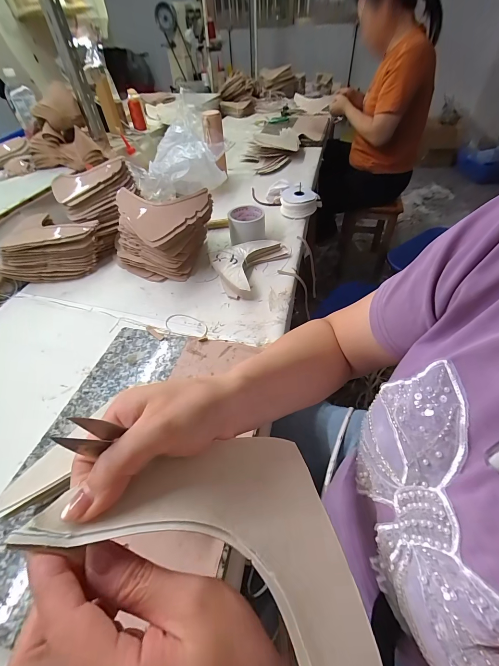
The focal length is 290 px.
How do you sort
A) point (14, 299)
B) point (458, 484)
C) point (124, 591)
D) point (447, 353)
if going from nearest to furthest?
1. point (124, 591)
2. point (458, 484)
3. point (447, 353)
4. point (14, 299)

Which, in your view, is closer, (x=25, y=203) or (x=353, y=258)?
(x=25, y=203)

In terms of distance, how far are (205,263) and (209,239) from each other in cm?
8.7

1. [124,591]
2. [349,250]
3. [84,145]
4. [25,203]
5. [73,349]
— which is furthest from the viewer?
[349,250]

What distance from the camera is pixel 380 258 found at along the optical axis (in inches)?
74.90

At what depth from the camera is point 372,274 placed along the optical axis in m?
1.71

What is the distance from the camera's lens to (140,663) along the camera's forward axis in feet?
0.38

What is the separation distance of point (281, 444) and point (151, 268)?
529 mm

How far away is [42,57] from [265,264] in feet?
3.57

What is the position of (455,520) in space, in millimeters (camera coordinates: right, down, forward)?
(129, 117, 179)

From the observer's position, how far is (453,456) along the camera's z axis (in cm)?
19.4

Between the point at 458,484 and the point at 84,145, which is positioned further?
the point at 84,145

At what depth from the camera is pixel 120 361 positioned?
18.29 inches

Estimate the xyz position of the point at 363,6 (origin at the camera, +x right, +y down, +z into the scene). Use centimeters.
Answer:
(47.3, -135.3, 118.7)

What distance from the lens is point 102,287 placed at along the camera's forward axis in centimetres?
63.6

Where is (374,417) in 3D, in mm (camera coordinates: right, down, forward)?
(109, 74, 251)

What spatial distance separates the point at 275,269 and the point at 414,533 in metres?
0.54

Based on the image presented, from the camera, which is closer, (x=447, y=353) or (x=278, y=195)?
(x=447, y=353)

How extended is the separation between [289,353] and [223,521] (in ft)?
0.54

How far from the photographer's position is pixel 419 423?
0.21 metres

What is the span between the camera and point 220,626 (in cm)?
13.3

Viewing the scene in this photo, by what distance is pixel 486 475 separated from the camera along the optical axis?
17.6 centimetres

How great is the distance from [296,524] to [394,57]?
155.6cm
